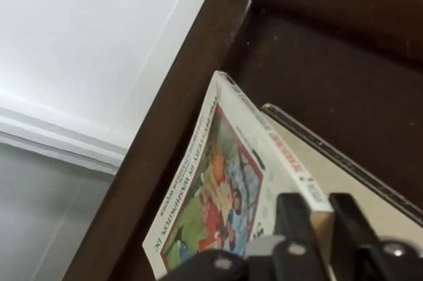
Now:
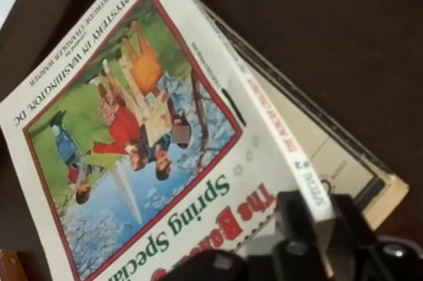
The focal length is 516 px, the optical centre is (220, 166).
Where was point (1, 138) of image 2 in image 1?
[124, 254]
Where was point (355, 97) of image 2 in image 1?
out of view
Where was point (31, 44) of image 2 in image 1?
[150, 171]
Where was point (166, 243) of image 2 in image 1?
out of view
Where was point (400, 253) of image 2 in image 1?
on the gripper
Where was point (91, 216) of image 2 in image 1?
out of view
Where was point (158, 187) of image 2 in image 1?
out of view
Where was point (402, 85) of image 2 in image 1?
out of view
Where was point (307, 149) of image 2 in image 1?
out of view
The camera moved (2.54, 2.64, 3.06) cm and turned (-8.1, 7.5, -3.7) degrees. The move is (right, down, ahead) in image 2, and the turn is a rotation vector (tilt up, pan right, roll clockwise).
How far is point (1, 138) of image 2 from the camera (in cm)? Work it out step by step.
Same point in image 1: (124, 254)
Lens distortion: small
Corrected for the turn = (124, 254) rotated by (8.1, -7.5, 3.7) degrees = (50, 173)
Parallax in x = 50 - 1 = 49 px
Pixels from centre = 50 - 220 = -170 px
Depth = (focal length * move right - pixels from centre * move ahead) / parallax = (516 * 2.54 - (-170) * 3.06) / 49 = (1310.64 - (-520.2)) / 49 = 1830.84 / 49 = 37.4 cm
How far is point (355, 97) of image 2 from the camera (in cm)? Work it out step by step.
Same point in image 1: out of view, so can't triangulate
Depth: about 20.6 cm
